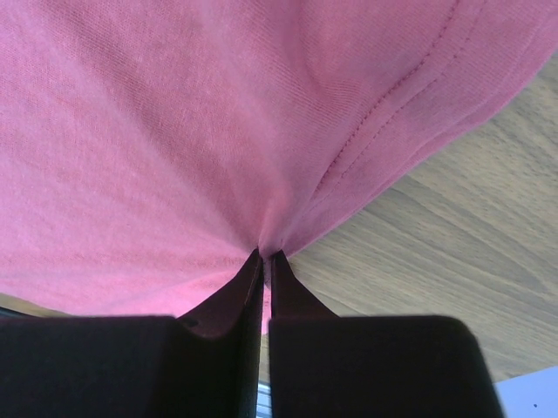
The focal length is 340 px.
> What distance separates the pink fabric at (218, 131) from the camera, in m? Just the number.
0.109
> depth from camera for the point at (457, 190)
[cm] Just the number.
12.1
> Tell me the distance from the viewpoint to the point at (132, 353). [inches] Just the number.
1.3
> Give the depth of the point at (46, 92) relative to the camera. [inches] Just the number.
4.1
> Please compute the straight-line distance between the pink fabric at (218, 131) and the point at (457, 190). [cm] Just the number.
8.5
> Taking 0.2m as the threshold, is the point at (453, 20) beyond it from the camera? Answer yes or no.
no
